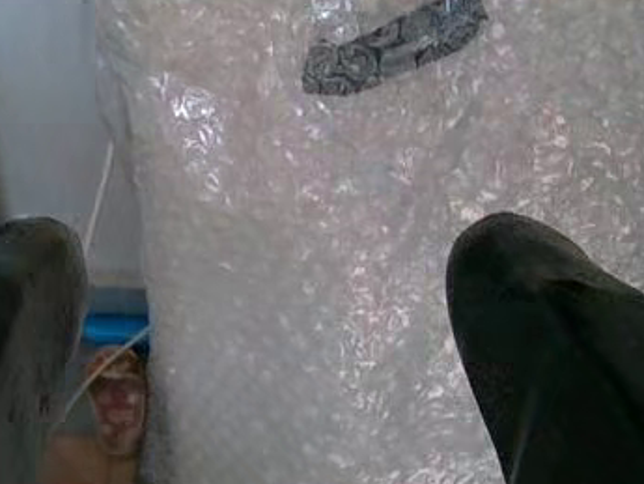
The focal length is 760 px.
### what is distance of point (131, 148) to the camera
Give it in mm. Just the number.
262

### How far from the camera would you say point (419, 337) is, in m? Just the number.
0.280

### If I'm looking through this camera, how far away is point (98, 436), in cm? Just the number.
96.5

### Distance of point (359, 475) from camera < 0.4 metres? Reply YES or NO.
YES

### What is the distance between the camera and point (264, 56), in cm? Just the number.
22.9

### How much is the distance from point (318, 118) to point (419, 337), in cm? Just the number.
9.1

